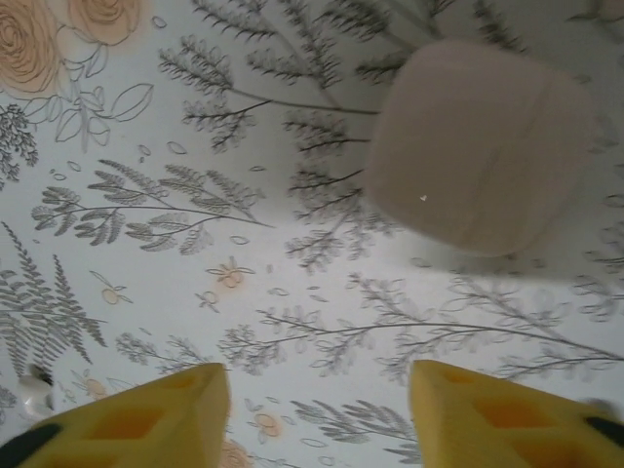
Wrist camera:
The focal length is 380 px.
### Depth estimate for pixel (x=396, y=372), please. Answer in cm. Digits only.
13.6

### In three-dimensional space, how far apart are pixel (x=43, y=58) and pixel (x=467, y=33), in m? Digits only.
0.134

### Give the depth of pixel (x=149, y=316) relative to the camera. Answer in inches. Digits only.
6.4

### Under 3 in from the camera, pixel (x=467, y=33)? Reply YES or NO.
NO

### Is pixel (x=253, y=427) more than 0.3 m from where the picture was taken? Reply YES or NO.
NO

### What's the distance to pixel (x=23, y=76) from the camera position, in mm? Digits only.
133

